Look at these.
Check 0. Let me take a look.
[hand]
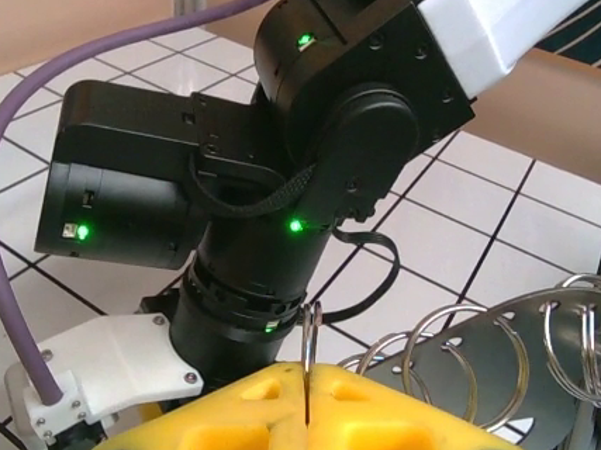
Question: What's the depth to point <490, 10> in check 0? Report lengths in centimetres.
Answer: 18.6 cm.

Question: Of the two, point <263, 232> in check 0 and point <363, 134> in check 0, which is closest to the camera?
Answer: Point <363, 134> in check 0.

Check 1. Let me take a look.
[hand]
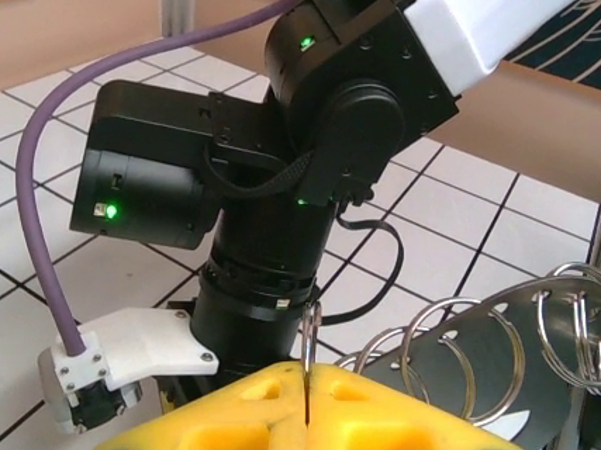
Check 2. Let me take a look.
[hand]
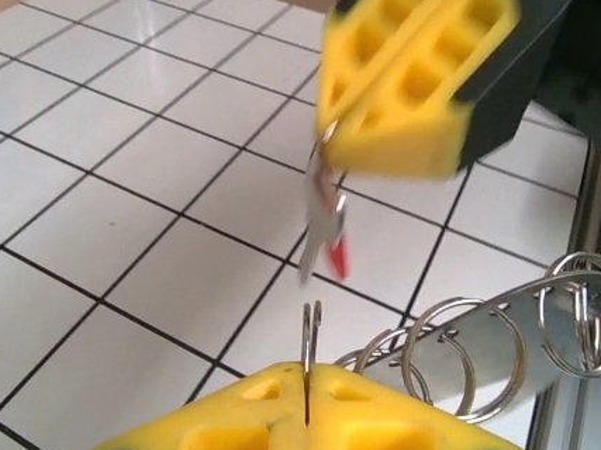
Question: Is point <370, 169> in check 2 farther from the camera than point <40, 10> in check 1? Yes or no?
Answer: No.

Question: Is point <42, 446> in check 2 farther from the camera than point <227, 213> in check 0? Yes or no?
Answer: Yes.

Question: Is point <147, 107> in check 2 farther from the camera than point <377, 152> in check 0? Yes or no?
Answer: Yes.

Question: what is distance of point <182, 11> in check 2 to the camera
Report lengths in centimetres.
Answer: 70.4 cm.

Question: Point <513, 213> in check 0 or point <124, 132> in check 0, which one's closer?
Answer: Point <124, 132> in check 0.

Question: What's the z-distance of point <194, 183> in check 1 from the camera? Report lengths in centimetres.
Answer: 24.2 cm.

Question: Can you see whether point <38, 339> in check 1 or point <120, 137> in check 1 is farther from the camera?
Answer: Point <38, 339> in check 1.

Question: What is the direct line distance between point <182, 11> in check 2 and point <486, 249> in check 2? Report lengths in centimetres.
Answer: 49.0 cm.

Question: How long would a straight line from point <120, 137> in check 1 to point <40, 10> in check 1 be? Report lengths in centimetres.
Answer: 62.2 cm.

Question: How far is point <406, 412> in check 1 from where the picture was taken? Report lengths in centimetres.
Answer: 7.6 cm.

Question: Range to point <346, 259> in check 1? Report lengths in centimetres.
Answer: 52.9 cm.

